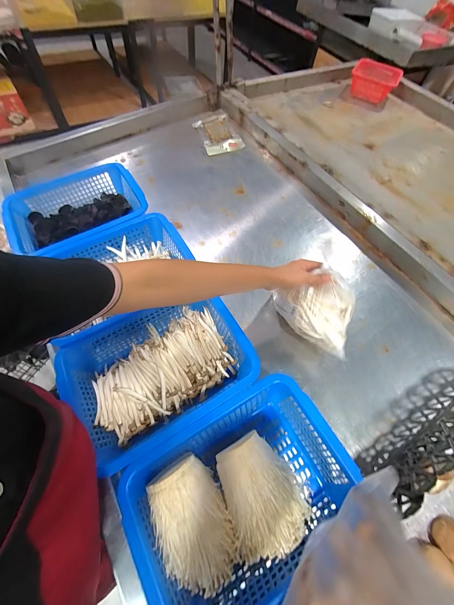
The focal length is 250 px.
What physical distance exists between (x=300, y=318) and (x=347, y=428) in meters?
0.218

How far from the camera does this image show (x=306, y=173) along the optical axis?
2.415 ft

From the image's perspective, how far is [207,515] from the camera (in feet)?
1.085

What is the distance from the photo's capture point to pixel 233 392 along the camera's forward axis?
404mm

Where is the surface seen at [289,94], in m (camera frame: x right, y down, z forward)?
(0.264, -0.882, 1.065)

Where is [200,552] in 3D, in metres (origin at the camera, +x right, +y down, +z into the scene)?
(-0.035, 0.326, 0.327)

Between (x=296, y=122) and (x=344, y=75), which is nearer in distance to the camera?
(x=296, y=122)

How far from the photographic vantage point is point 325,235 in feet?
2.205

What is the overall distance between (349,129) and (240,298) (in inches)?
34.67

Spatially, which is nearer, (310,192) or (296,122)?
(310,192)

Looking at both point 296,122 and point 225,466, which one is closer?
point 225,466

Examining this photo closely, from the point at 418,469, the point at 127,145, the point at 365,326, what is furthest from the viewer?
the point at 127,145

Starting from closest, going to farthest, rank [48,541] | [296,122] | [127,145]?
[48,541]
[127,145]
[296,122]

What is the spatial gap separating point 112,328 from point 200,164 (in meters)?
0.624

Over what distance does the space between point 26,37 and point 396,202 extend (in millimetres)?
2635

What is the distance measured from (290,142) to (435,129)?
2.508 ft

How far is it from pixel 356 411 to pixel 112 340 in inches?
18.99

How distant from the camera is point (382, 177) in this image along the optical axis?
0.791 metres

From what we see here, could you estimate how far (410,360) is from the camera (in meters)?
0.516

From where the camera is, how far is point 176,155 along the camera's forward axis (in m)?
0.828

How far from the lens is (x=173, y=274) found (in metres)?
0.347

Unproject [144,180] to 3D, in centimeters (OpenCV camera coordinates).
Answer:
(-25.6, -37.9, 78.0)
